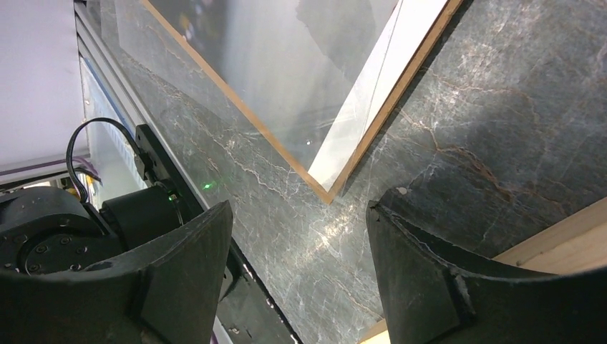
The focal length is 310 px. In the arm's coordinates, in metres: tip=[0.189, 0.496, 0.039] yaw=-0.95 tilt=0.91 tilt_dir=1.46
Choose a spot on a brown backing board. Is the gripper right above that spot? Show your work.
Brown backing board: pixel (327, 195)
Spot straight below the gripper: (334, 191)
Offset right in the picture ≈ -0.005 m
Offset up in the picture ≈ -0.004 m
Picture right, in the arm's axes = (cos(yaw), sin(yaw)) = (cos(-0.95), sin(-0.95)) = (0.582, -0.813)
Picture up, in the arm's axes = (-sin(yaw), cos(yaw)) = (0.813, 0.582)
Move = offset right · picture right + offset up · picture up = -0.005 · (0.582, -0.813) + (-0.004) · (0.813, 0.582) = (-0.006, 0.002) m
Goal = tip + move = (0.189, 0.496) + (-0.006, 0.002) = (0.183, 0.498) m
Length of the move = √((-0.006)² + 0.002²) = 0.006 m
Lined up (within 0.02 m)? 0.006 < 0.02, so yes
